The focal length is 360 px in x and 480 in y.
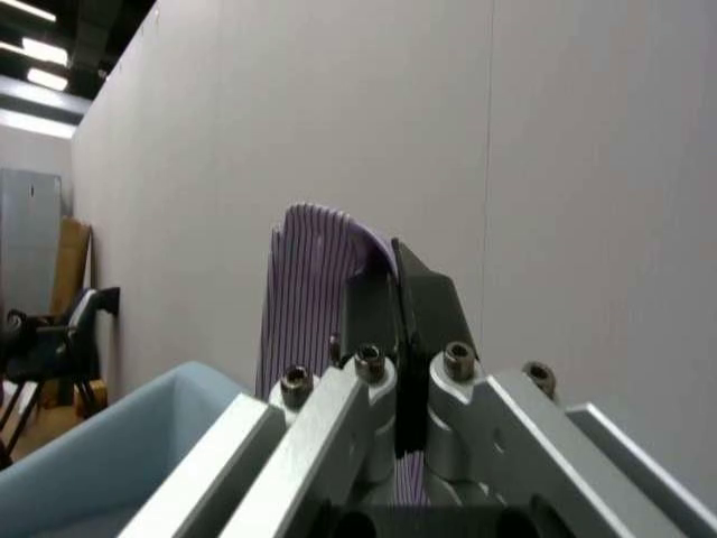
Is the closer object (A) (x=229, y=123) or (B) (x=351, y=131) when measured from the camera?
(B) (x=351, y=131)

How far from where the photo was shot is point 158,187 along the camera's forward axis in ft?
6.479

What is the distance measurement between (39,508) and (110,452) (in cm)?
19.7

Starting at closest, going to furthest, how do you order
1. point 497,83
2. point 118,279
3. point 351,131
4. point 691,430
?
point 691,430
point 497,83
point 351,131
point 118,279

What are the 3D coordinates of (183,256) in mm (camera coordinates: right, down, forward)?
(-806, -50, 1696)

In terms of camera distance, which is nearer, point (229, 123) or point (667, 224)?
point (667, 224)

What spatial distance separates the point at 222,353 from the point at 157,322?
2.706ft

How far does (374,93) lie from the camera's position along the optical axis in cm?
81.5

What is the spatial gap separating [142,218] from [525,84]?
227.6 centimetres

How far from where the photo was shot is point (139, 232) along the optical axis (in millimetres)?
2257

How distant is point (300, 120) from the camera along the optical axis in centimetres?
101.7

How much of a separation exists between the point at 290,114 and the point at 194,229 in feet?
2.540

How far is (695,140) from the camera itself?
434 mm

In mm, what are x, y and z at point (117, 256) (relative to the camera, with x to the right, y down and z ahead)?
(-1805, -81, 2731)

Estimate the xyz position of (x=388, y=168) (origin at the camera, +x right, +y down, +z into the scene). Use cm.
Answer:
(7.1, -16.5, 78.7)

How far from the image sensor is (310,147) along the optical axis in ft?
3.235

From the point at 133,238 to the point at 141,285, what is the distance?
0.304 m

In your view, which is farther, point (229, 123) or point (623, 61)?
point (229, 123)

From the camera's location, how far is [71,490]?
1.141m

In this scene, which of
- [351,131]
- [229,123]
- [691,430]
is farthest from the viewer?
[229,123]

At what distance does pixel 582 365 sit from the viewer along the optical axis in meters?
0.519

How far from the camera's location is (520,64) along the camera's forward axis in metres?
0.581

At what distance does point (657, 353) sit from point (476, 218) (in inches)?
11.41
